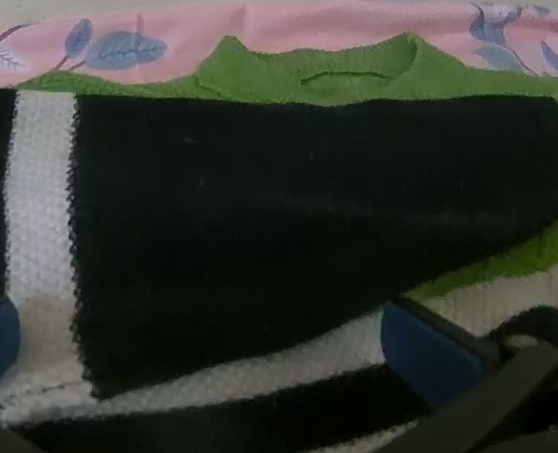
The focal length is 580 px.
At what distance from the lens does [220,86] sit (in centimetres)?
25.4

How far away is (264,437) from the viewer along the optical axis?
14.1cm

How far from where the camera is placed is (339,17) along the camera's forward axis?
32.4cm

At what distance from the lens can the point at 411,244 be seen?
176mm

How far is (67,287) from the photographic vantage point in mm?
138

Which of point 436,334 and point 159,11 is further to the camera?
point 159,11

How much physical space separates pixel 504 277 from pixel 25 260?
0.526ft

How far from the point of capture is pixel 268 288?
156mm

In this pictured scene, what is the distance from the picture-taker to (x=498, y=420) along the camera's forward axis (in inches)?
2.96

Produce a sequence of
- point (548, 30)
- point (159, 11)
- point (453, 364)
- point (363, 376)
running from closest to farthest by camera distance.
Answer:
point (453, 364), point (363, 376), point (159, 11), point (548, 30)

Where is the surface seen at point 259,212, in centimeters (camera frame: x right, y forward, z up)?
(-0.6, 16.5, 0.4)

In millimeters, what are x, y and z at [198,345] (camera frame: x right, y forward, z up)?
(-20, 141, -30)

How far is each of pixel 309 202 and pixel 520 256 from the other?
0.093 meters

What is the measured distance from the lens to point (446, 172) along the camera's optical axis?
0.676ft

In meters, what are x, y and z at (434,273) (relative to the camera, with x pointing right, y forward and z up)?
(0.050, 0.181, -0.015)

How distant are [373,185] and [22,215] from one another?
11.0 centimetres

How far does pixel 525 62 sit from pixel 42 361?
0.376 metres

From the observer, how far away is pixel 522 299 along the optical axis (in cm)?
19.6

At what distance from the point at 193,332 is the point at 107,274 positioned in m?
0.027

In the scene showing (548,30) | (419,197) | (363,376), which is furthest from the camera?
(548,30)

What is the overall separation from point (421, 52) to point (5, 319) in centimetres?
26.7

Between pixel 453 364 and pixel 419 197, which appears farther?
pixel 419 197

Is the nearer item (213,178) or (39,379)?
(39,379)
